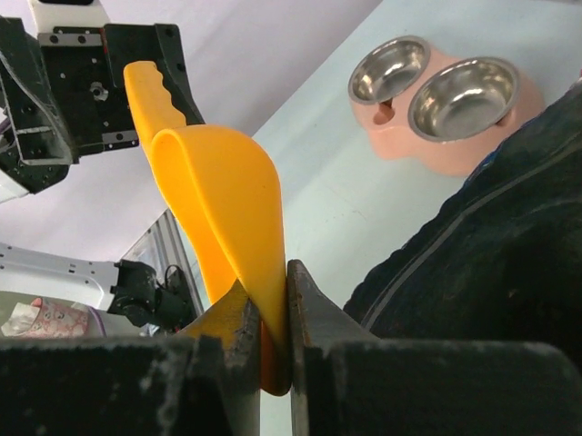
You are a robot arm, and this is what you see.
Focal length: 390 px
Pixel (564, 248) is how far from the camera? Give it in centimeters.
21.6 cm
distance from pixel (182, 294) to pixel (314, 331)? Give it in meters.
0.687 m
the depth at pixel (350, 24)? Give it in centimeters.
85.2 cm
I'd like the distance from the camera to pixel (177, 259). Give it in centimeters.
80.1 cm
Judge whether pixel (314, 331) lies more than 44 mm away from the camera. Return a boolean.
true
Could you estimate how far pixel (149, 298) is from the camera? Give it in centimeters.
61.0 cm
